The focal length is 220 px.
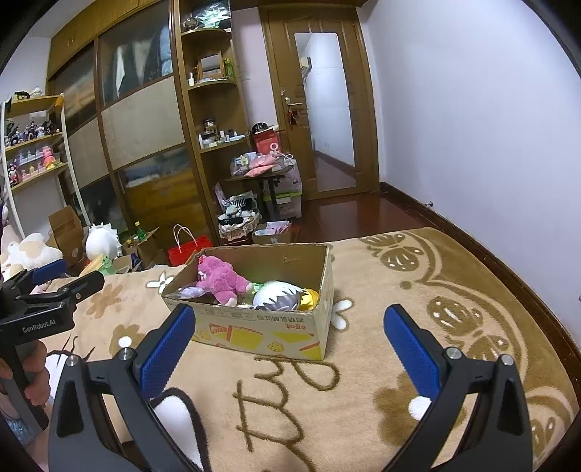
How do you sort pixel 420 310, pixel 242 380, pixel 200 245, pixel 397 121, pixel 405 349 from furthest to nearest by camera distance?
pixel 397 121
pixel 200 245
pixel 420 310
pixel 242 380
pixel 405 349

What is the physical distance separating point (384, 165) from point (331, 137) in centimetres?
59.7

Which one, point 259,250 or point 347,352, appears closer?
point 347,352

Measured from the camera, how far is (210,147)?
124.3 centimetres

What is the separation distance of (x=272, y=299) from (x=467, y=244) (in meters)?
1.374

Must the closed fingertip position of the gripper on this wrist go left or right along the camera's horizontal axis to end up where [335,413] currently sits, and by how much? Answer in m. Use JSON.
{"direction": "right", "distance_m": 0.055}

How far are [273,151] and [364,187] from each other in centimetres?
100.4

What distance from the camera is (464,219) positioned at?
42.32 inches

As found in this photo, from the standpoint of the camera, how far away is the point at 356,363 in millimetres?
266

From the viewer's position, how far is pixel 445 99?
3.003 feet

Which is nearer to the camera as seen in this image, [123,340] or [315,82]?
[123,340]

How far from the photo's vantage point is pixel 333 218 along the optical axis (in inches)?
69.96

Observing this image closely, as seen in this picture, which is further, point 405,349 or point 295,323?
point 295,323

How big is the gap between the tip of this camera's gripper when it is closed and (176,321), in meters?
0.068

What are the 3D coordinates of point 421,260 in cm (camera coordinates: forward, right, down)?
(43.4, 29.2, 4.2)

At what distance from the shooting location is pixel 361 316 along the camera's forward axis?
33.7 centimetres

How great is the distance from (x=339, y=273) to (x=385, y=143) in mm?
1933

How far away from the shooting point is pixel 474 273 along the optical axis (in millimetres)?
366

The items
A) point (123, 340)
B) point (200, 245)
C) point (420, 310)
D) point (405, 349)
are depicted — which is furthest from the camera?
point (200, 245)

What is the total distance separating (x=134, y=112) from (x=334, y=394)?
1721 mm

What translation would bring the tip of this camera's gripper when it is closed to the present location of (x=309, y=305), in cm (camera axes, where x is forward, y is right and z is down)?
(17.5, 2.6, 5.3)

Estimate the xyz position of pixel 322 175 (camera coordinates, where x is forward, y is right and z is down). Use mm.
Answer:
(2094, 317, -641)

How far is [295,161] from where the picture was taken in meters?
1.580

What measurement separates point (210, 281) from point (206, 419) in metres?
0.222

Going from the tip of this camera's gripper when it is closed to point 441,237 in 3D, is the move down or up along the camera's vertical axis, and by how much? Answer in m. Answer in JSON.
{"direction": "up", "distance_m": 0.048}

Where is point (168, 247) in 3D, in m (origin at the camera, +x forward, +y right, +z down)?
(1.558, -0.939, 0.050)

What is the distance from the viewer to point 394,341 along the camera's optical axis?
89mm
